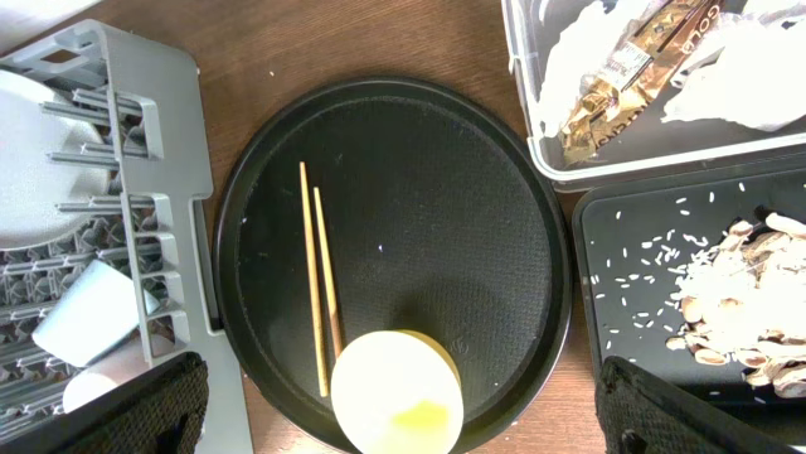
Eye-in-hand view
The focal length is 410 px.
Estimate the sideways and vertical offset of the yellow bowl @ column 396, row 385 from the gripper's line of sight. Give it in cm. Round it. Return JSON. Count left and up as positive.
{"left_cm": 0, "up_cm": -21}
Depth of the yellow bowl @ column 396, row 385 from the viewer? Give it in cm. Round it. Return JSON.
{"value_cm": 36}
